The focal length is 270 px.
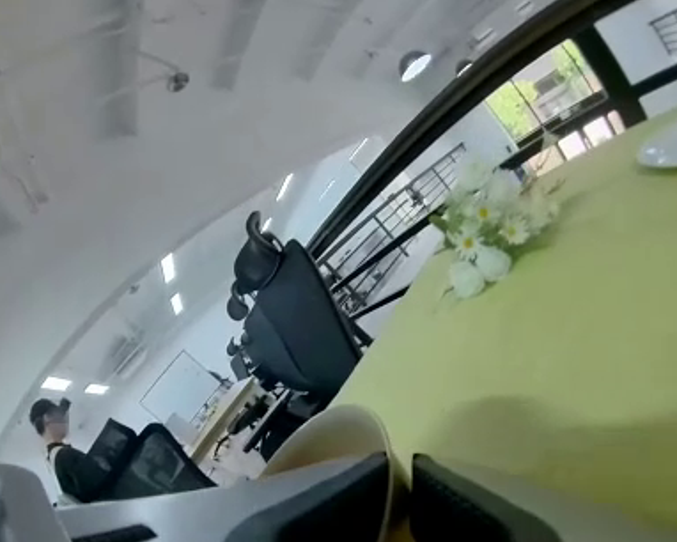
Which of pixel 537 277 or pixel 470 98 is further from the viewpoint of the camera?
pixel 470 98

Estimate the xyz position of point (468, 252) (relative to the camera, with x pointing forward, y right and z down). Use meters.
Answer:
(0.274, 0.141, -0.025)

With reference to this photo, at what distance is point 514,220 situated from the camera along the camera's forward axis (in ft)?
0.77

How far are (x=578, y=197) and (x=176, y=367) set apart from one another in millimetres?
4957

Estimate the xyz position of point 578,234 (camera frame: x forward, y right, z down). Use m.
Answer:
(0.204, 0.232, -0.049)

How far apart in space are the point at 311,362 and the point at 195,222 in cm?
247.1

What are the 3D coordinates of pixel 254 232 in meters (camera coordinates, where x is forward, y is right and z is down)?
(0.791, -0.241, -0.112)

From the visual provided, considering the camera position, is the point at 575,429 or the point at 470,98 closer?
the point at 575,429

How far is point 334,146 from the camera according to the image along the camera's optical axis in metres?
4.14

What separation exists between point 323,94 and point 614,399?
201.03 inches

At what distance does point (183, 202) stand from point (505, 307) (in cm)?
322.5

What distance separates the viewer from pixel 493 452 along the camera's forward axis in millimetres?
112

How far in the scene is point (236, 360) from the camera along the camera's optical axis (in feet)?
9.87

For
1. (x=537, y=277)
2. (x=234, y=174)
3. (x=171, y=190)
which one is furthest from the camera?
(x=234, y=174)

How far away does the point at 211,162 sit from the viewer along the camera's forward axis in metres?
3.06

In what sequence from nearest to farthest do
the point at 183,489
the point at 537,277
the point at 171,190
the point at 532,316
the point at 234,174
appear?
the point at 532,316, the point at 537,277, the point at 183,489, the point at 171,190, the point at 234,174

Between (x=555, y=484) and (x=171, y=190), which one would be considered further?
(x=171, y=190)

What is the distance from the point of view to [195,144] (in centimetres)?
300.9

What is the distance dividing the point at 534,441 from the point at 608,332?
84 mm

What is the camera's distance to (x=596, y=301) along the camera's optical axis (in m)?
0.13

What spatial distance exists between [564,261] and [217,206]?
10.695ft

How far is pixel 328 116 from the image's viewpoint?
4208 mm

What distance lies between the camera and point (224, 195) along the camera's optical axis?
305.9 cm
